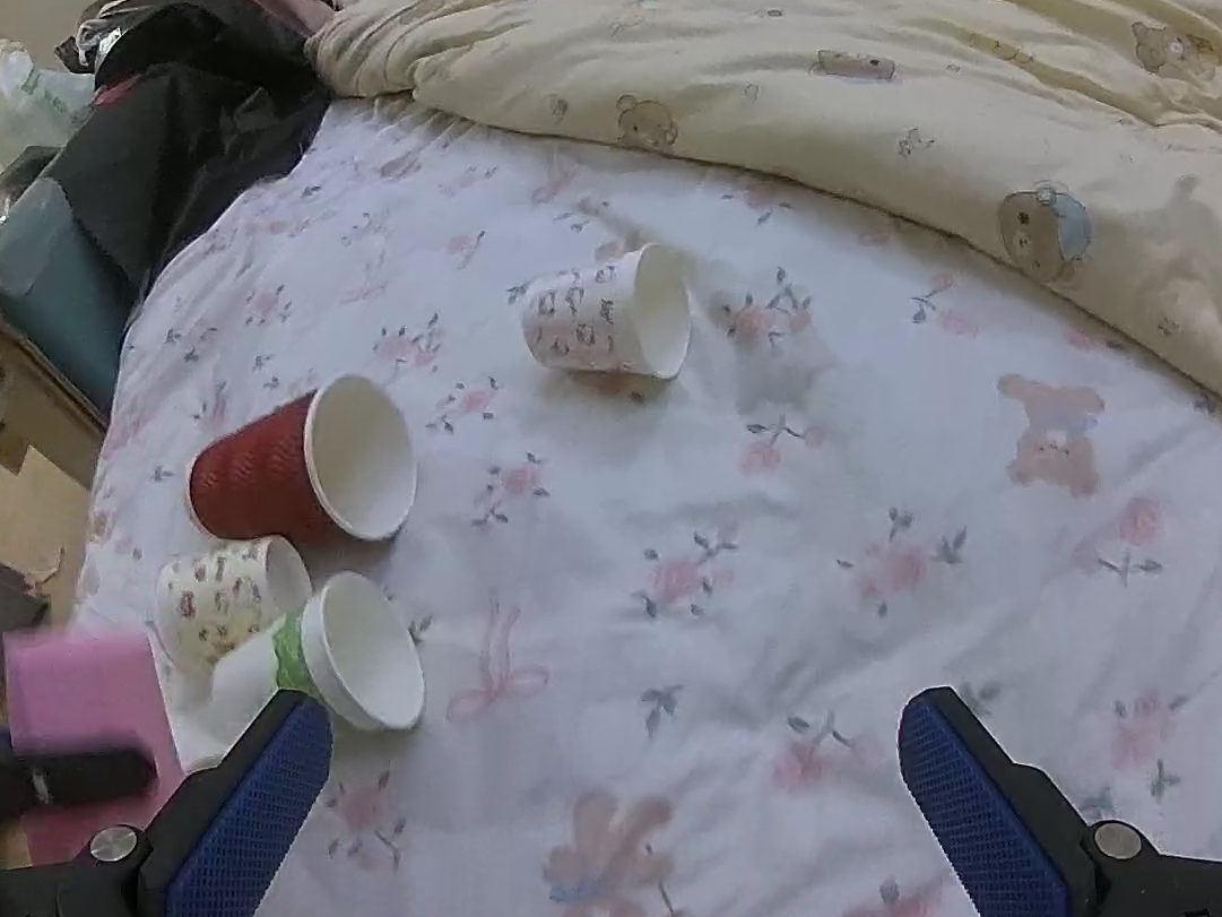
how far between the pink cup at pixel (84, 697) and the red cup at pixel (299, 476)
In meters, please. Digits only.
0.172
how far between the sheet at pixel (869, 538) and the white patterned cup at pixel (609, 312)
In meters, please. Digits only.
0.163
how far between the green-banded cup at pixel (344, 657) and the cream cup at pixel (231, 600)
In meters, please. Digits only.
0.089
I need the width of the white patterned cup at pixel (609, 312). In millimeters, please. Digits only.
91
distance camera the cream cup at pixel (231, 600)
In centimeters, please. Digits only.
30.2
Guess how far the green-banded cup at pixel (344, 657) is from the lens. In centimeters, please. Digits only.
26.3
